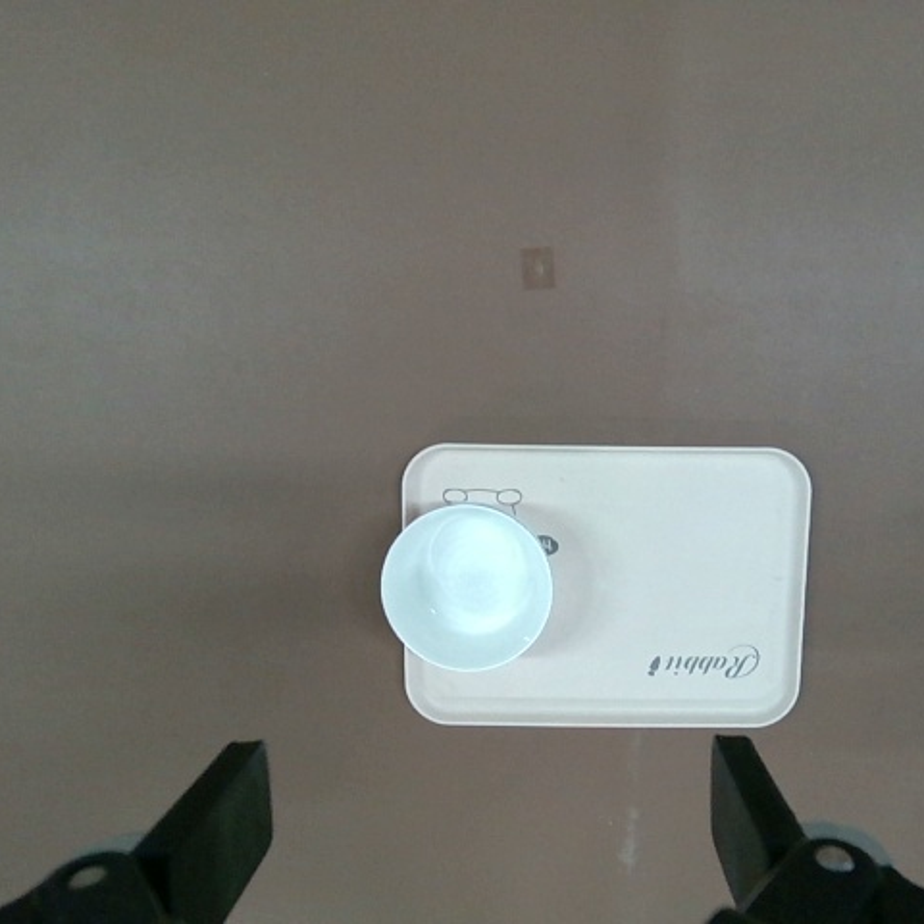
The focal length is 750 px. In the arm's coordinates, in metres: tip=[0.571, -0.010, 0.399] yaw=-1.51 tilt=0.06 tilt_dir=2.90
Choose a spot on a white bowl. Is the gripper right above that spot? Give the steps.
White bowl: pixel (464, 572)
Where the gripper would land: (537, 474)
Gap right in the picture ≈ -0.055 m
Gap up in the picture ≈ -0.070 m
Picture right, in the arm's axes = (cos(yaw), sin(yaw)) = (cos(-1.51), sin(-1.51)) = (0.061, -0.998)
Picture up, in the arm's axes = (-sin(yaw), cos(yaw)) = (0.998, 0.061)
Move = gap right × picture right + gap up × picture up = -0.055 × (0.061, -0.998) + (-0.070) × (0.998, 0.061) = (-0.073, 0.051) m
Goal = tip + move = (0.571, -0.010) + (-0.073, 0.051) = (0.498, 0.041) m
Length of the move = √((-0.073)² + 0.051²) = 0.089 m
Lined up (within 0.02 m)? 0.089 ≥ 0.02, so no
